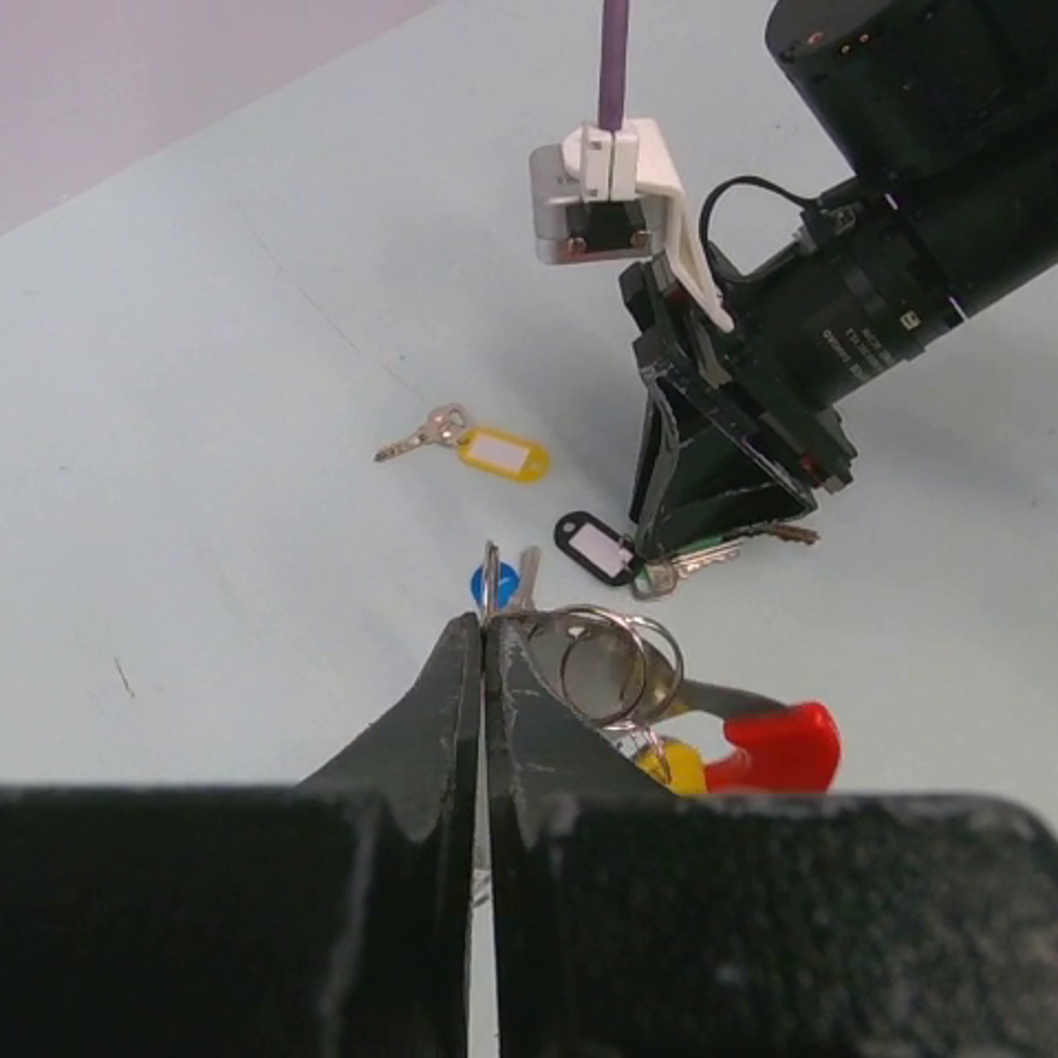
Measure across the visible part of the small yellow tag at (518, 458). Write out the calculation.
Physical size ≈ 4.4 cm
Opposite edges: (466, 442), (548, 468)
Apparent size = sqrt((548 - 466)^2 + (468 - 442)^2) = 86 px
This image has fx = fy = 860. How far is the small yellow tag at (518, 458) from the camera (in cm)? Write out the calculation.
Distance from the camera = focal length * physical size / apparent size = 860 * 4.4 / 86 = 44.0 cm
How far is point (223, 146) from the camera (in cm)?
60.7
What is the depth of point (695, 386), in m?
0.296
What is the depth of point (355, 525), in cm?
42.7
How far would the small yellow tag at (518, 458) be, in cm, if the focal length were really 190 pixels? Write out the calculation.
Distance from the camera = focal length * physical size / apparent size = 190 * 4.4 / 86 = 9.7 cm
